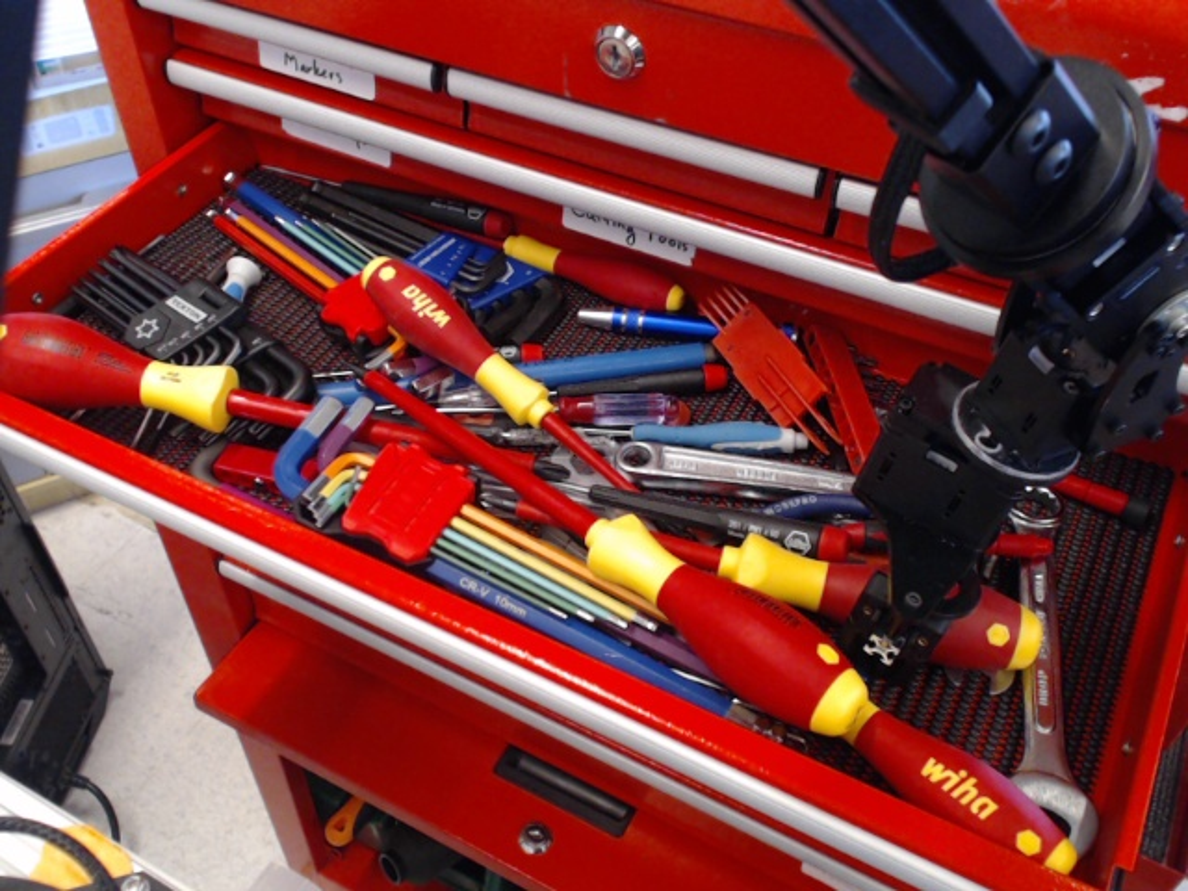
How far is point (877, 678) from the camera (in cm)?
41.1
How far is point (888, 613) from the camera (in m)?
0.372
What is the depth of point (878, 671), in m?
0.407
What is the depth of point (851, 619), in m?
0.384
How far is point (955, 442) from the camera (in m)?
0.349
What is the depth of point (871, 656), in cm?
40.4
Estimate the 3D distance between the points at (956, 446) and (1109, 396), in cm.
5.4
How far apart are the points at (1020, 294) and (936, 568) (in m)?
0.094
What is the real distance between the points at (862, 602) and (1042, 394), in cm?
9.3
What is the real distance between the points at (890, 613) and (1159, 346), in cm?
12.4
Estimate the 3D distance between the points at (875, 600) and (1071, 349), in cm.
10.2
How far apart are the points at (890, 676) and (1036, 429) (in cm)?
11.2
